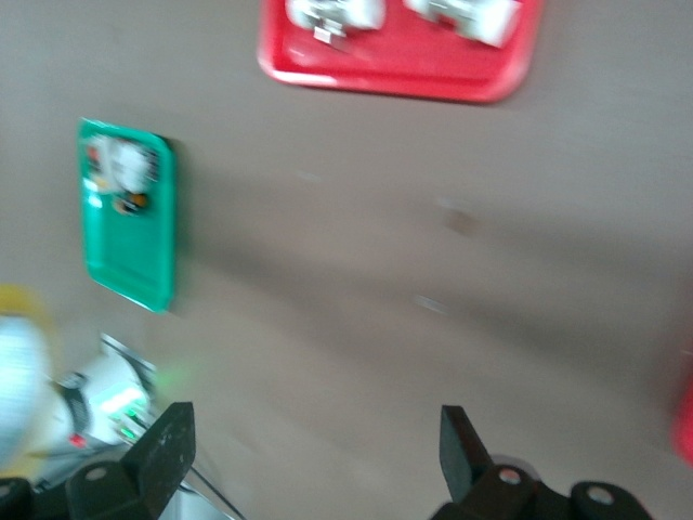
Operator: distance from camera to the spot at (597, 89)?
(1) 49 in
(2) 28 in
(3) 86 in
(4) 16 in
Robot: (4)
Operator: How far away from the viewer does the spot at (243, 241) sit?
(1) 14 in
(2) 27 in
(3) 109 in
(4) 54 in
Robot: (2)
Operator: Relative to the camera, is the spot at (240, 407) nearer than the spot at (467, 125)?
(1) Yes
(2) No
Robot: (2)
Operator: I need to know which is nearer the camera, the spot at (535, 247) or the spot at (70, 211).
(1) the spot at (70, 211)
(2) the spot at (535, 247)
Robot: (2)
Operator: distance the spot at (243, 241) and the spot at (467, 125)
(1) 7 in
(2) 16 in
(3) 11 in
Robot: (2)
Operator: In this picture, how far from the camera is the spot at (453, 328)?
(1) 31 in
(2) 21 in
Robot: (2)
